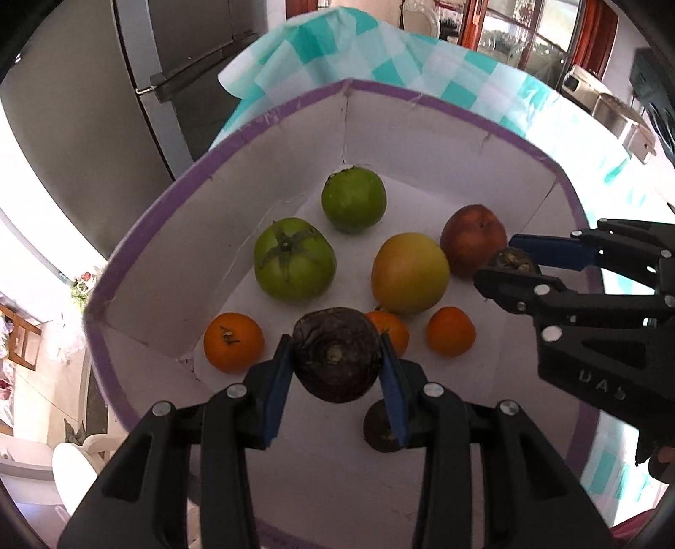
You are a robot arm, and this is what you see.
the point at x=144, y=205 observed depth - 0.524 m
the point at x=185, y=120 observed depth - 0.362 m
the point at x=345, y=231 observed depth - 0.249 m
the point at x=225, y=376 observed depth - 0.178 m
